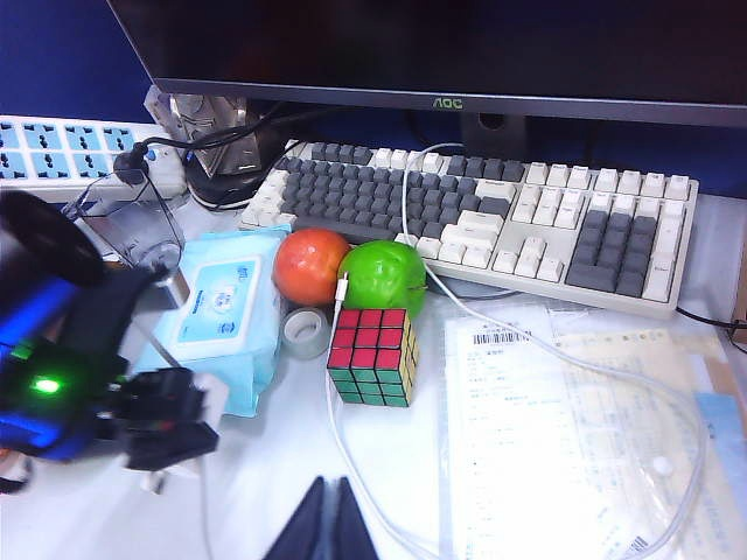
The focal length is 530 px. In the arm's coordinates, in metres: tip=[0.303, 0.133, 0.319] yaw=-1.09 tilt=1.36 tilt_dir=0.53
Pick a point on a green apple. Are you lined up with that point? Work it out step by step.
Green apple: pixel (383, 277)
Going straight down, the gripper lands: below the picture
Error right in the picture: about -0.040 m
Error up in the picture: about 0.276 m
Picture right, in the arm's axes = (cos(yaw), sin(yaw)) = (cos(-1.09), sin(-1.09)) = (0.462, -0.887)
Picture up, in the arm's axes = (-sin(yaw), cos(yaw)) = (0.887, 0.462)
Move = error right * picture right + error up * picture up = -0.040 * (0.462, -0.887) + 0.276 * (0.887, 0.462) = (0.226, 0.163) m
Goal = tip + move = (0.303, 0.133) + (0.226, 0.163) = (0.529, 0.296) m
Length of the move = sqrt(0.226^2 + 0.163^2) = 0.279 m
Lined up (within 0.02 m)? 0.279 >= 0.02, so no
